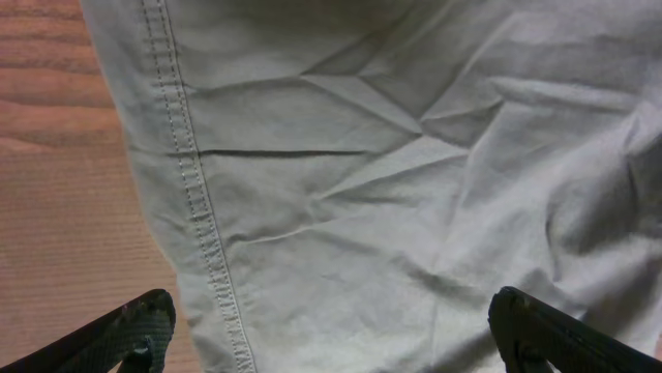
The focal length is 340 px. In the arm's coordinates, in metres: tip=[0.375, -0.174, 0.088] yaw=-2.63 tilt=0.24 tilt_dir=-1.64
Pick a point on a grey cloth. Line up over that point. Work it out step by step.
Grey cloth: pixel (396, 149)
Spot straight below the gripper: (309, 204)
Gap right in the image ≈ 0.047 m
Gap up in the image ≈ 0.031 m
Image right, in the arm's axes = (cos(yaw), sin(yaw)) = (cos(-2.63), sin(-2.63)) = (-0.872, -0.490)
Image up, in the arm's axes = (-sin(yaw), cos(yaw)) = (0.490, -0.872)
Move = gap right * image right + gap up * image up = 0.047 * (-0.872, -0.490) + 0.031 * (0.490, -0.872) = (-0.026, -0.050) m
Target = tip + move = (0.375, -0.174) + (-0.026, -0.050) = (0.349, -0.224) m
Distance to move = sqrt((-0.026)^2 + (-0.050)^2) = 0.056 m
Already lined up (within 0.02 m)? 0.056 >= 0.02, so no
